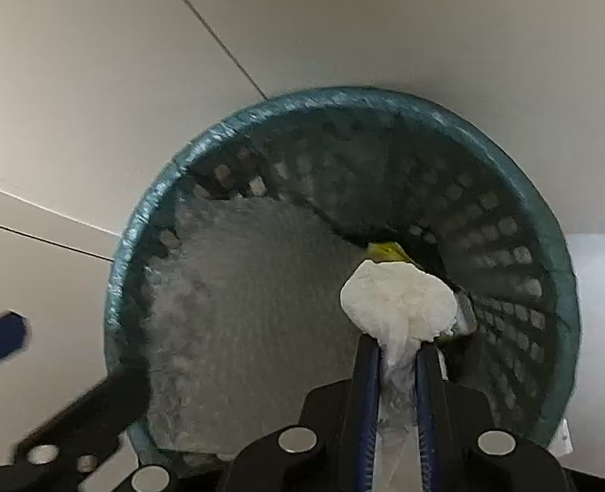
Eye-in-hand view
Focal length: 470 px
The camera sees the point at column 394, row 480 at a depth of 0.132 m.
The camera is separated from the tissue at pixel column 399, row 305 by 0.114 m.
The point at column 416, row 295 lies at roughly 0.117 m from the camera.
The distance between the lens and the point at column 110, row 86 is 0.280 m.
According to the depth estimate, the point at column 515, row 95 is 0.254 m from the camera.
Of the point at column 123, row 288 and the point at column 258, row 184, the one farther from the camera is the point at column 258, row 184.
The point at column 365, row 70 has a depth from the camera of 0.250 m.
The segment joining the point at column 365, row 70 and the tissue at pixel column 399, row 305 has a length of 0.177 m.
